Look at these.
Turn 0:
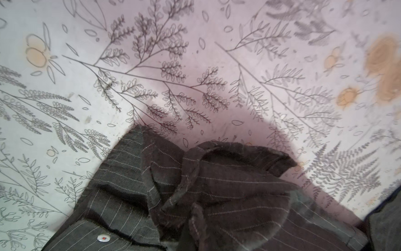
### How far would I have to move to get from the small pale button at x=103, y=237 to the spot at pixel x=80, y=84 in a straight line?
131 millimetres.

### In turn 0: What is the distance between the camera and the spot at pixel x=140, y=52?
104 millimetres.

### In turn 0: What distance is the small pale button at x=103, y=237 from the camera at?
140 millimetres.

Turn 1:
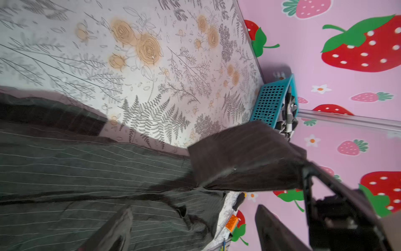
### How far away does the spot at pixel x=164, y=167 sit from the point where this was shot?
289 millimetres.

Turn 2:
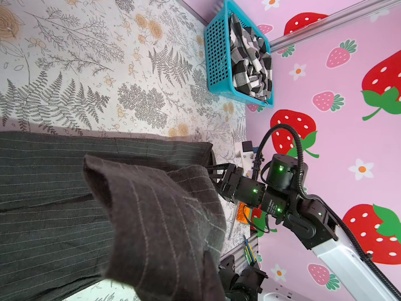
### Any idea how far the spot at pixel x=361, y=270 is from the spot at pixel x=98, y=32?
615 millimetres.

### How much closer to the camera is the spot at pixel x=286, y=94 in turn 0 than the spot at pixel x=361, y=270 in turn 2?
192 millimetres.

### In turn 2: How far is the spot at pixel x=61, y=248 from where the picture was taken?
286 millimetres.

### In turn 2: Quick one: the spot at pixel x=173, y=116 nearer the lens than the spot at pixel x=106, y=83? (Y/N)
N.

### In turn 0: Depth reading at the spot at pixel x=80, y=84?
105 millimetres.

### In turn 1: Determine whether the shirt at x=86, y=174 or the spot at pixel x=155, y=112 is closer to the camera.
The shirt at x=86, y=174.

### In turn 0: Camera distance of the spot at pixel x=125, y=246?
147 millimetres.

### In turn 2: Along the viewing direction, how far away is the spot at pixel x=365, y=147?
601 millimetres.

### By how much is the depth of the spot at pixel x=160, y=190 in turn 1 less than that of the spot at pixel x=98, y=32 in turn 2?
49 millimetres.

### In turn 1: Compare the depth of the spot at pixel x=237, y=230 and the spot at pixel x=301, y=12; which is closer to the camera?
The spot at pixel x=301, y=12.

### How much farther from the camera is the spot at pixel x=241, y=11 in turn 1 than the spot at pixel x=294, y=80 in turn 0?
249 millimetres.

